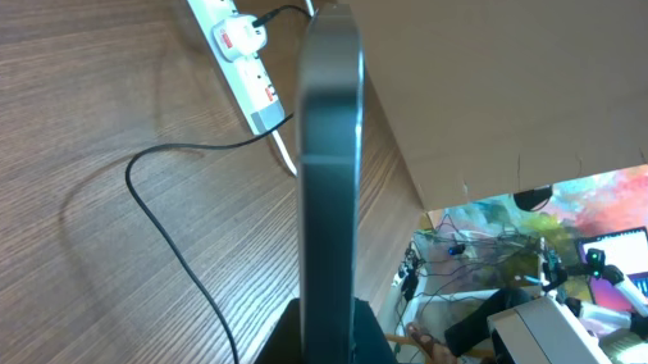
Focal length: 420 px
The surface at (626, 206) vs the surface at (18, 224): is the first one nearer the camera? no
The surface at (629, 58) vs the surface at (306, 246): is the first one nearer the camera? no
The surface at (115, 144) vs the surface at (27, 232): is the first one nearer the camera? no
I want to know how far the surface at (424, 240) is from the camera. [cm] Number only. 267.7
distance from the surface at (27, 232) to the surface at (306, 246), in cm? Number only. 35.0
